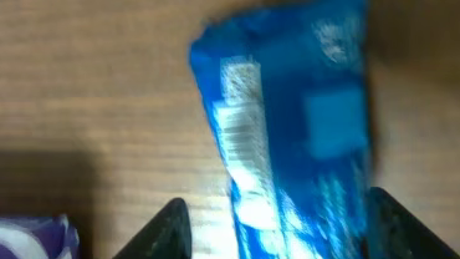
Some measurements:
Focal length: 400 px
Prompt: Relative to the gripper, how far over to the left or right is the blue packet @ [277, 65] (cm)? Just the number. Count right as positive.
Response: 0.3

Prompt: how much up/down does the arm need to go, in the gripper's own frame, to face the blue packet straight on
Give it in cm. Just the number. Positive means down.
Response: -2.6

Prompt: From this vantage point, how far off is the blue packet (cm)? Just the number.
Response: 11.8

